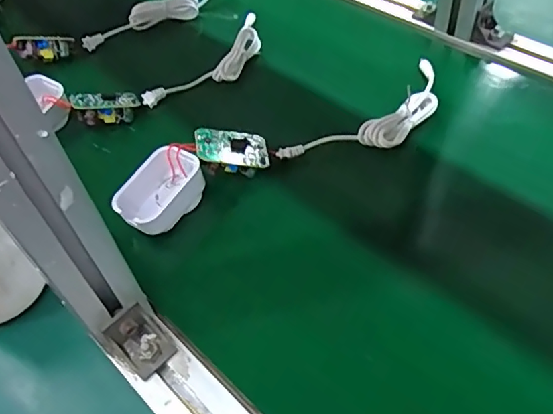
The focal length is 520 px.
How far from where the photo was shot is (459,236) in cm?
40.5

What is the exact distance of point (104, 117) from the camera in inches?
19.28

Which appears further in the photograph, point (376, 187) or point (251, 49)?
point (251, 49)

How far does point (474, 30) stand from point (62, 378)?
48.5 cm

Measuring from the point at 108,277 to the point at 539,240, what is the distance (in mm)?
310

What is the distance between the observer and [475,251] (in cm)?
40.3

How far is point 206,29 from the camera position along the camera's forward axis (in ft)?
2.096

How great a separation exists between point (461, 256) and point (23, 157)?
1.032 feet

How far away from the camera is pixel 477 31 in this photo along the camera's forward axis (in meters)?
0.529

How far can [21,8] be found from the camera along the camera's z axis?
67.6 centimetres

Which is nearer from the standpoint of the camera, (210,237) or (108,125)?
(210,237)

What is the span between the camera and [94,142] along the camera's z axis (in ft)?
1.648

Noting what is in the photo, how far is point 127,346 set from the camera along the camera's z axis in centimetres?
34.7

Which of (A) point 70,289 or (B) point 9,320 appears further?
(B) point 9,320

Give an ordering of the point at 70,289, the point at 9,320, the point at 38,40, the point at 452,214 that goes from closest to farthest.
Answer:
the point at 70,289
the point at 9,320
the point at 452,214
the point at 38,40

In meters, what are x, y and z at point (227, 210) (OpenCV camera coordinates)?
(-0.041, 0.003, 0.436)

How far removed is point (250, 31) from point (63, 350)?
14.51 inches

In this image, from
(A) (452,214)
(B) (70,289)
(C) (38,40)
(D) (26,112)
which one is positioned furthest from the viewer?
(C) (38,40)

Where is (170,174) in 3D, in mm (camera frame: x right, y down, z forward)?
(-89, -27, 435)

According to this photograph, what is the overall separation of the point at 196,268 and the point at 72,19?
0.512 meters

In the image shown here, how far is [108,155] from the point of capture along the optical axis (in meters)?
0.515

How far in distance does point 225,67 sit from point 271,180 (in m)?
0.146

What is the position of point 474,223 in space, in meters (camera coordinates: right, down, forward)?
(0.153, 0.013, 0.405)
